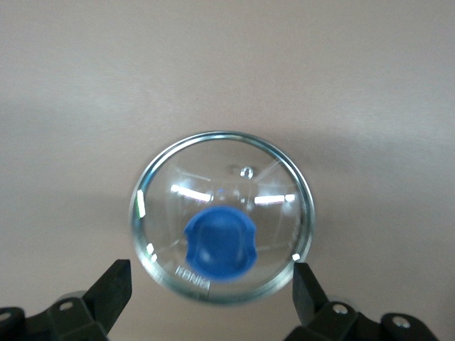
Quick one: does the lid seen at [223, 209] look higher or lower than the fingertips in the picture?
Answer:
Higher.
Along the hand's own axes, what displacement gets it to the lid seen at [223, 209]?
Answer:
0.6 centimetres right, 3.1 centimetres up, 5.1 centimetres forward.
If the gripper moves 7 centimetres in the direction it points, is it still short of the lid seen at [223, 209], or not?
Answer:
No.
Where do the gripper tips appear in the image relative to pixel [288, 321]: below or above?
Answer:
Above.
